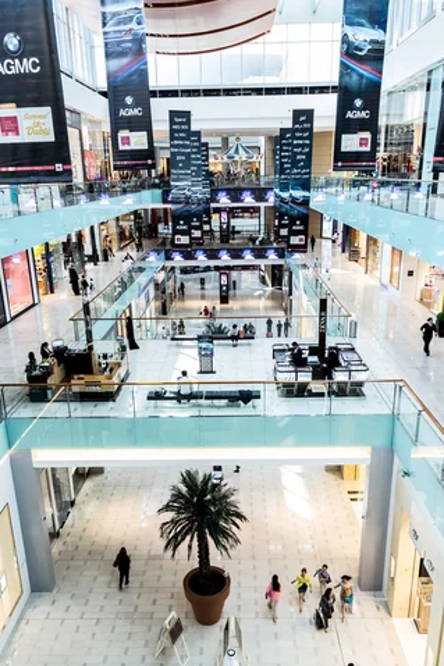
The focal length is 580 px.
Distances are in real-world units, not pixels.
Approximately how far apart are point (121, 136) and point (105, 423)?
9074 millimetres

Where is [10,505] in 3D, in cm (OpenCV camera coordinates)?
(-443, 362, 1193)

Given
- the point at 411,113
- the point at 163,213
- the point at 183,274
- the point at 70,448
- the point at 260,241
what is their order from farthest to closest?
the point at 163,213 → the point at 183,274 → the point at 260,241 → the point at 411,113 → the point at 70,448

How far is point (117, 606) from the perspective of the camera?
1200cm

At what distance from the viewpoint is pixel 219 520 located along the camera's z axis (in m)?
11.5

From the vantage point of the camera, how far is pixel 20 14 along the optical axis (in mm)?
9562

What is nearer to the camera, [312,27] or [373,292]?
[373,292]

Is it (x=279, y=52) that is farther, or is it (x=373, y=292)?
(x=279, y=52)

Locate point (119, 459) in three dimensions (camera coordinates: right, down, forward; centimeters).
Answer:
(-215, 265, 1192)

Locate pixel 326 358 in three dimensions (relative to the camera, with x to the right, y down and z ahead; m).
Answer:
(2.77, 0.67, 15.22)

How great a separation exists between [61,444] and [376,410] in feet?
21.2

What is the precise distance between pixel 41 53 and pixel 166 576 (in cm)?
1085

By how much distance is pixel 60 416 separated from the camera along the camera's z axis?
38.5 ft

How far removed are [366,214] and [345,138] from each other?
4.33 metres

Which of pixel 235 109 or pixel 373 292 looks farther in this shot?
pixel 235 109

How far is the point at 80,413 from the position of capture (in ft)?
38.7

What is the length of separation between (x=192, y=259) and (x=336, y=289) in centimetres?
934

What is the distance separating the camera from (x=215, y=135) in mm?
51852

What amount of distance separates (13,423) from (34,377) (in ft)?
6.11

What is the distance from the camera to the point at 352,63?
1617 cm

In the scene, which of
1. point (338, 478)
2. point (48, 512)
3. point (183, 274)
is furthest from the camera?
point (183, 274)

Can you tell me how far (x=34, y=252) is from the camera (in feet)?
84.6

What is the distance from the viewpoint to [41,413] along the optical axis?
38.4 ft
